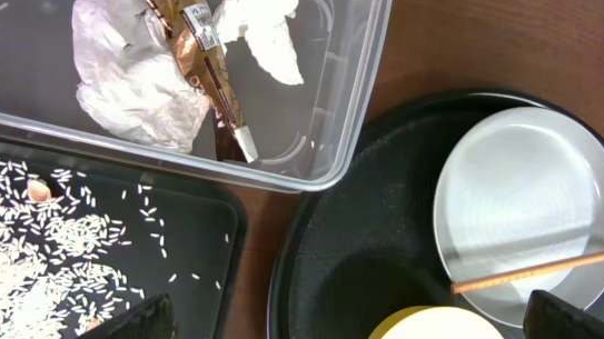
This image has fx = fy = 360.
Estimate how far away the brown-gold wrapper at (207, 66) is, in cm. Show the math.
True span: about 2.9 cm
Endpoints: (185, 77), (224, 58)
Span in the image = sqrt((224 - 185)^2 + (77 - 58)^2) = 43 px
Depth = focal length * true span / span in the image = 360 * 2.9 / 43 = 24.3 cm
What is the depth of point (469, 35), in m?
0.332
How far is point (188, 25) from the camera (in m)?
0.236
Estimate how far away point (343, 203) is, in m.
0.293
